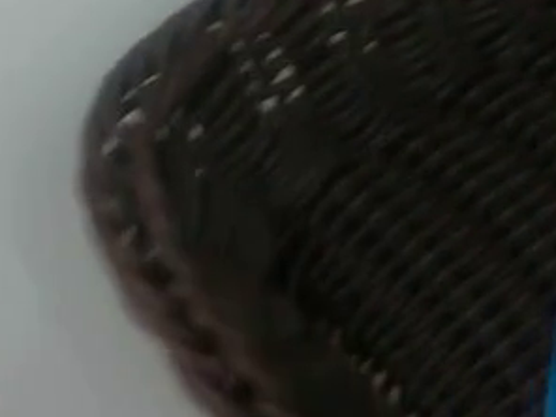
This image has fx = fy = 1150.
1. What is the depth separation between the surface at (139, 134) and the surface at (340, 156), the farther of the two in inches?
Taking the surface at (139, 134) as the reference, the surface at (340, 156) is farther away by 1.9 inches.
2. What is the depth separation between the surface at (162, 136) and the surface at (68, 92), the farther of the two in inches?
Taking the surface at (162, 136) as the reference, the surface at (68, 92) is farther away by 2.9 inches.
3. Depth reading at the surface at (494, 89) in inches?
The z-distance from the camera to the surface at (494, 89) is 11.5 inches.
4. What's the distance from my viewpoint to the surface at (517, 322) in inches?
The photo places the surface at (517, 322) at a depth of 10.7 inches.
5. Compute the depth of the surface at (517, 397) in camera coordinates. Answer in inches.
The camera is separated from the surface at (517, 397) by 10.5 inches.
